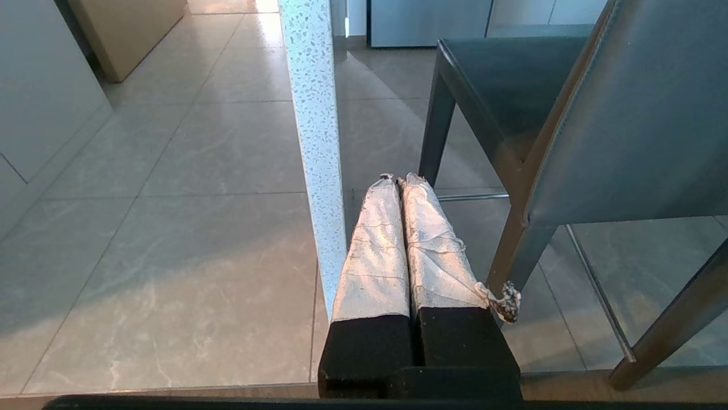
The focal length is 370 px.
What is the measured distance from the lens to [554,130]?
0.33 metres

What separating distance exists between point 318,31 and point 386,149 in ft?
3.62

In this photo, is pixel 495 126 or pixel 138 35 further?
pixel 138 35

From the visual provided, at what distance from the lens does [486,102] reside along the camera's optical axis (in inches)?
19.83

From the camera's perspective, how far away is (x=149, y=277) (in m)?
0.97

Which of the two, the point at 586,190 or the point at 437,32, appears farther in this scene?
the point at 437,32

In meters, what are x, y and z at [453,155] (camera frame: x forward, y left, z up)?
(1.357, -0.323, 0.203)

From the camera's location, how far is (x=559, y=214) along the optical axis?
37.0 cm

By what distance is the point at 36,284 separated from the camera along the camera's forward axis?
96.2 centimetres

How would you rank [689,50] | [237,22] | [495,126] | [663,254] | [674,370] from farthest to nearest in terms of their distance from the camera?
[237,22] → [663,254] → [674,370] → [495,126] → [689,50]

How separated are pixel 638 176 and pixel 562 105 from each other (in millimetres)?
102

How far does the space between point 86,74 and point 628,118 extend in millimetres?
1777

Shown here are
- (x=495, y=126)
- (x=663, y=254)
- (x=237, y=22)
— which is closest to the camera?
(x=495, y=126)

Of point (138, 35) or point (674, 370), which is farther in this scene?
point (138, 35)

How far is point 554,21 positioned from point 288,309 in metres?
2.11

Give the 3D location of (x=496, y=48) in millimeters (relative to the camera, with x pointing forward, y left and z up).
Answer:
(615, -220, 271)

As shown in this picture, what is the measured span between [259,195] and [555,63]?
36.37 inches

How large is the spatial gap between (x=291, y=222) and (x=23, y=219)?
2.743 feet

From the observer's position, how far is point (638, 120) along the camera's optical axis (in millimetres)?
289

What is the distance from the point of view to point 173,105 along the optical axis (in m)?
1.62

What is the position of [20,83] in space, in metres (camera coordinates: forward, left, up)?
(1.145, 1.086, 0.397)

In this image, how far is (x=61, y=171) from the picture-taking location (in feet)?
4.21

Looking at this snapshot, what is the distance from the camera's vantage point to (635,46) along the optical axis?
0.25 meters
